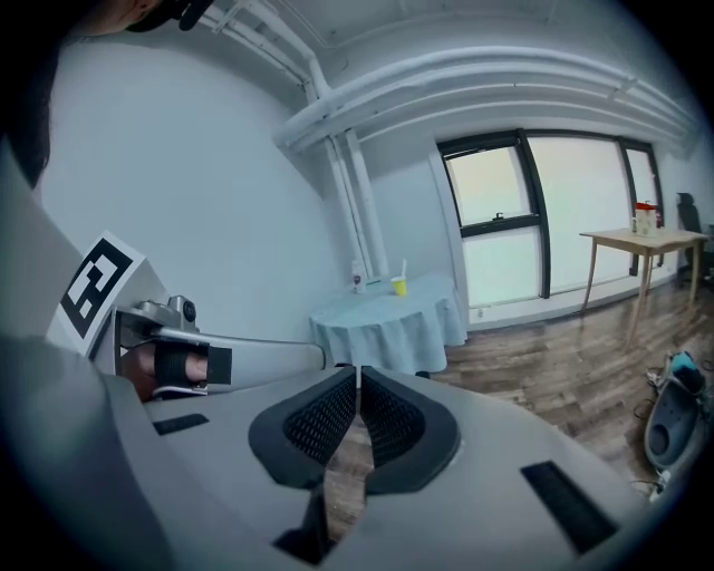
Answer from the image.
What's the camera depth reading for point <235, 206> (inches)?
30.3
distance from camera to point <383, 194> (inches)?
53.0
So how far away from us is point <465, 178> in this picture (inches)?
51.3
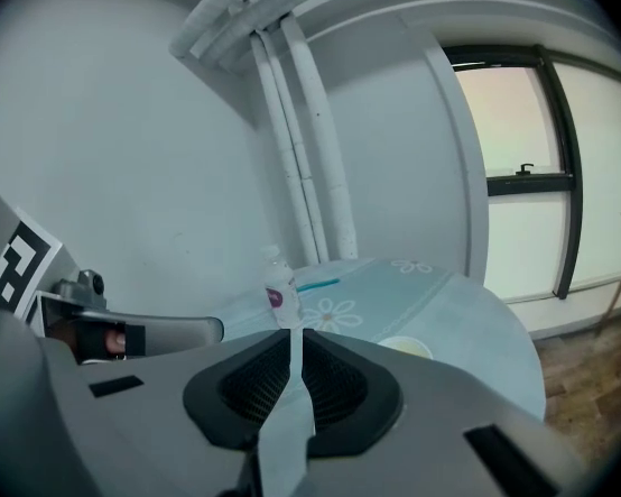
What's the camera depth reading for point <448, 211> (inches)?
26.0
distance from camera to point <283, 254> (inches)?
41.2
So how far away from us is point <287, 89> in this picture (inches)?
22.9
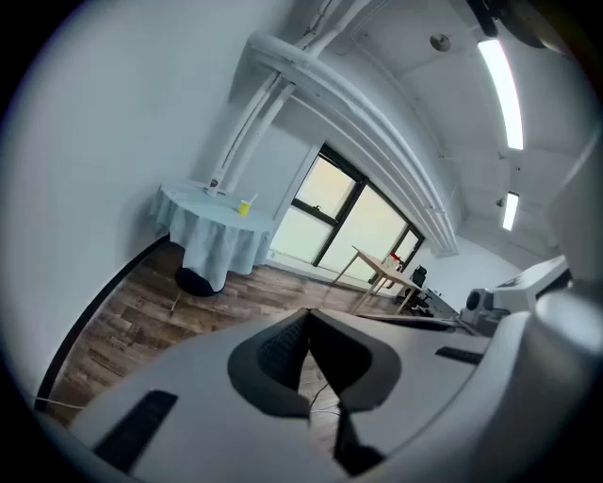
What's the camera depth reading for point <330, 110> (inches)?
48.7
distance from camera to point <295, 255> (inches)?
91.4
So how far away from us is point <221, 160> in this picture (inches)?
42.6
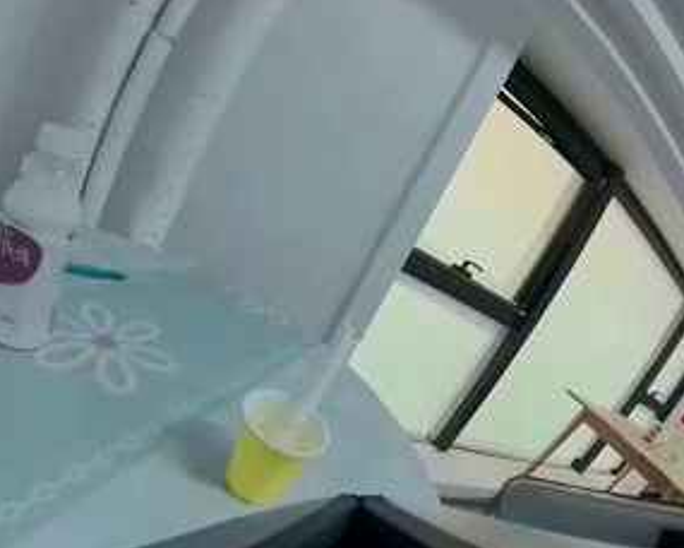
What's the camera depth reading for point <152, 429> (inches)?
10.8
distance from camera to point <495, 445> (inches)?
78.9
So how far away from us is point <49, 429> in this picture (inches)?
8.4
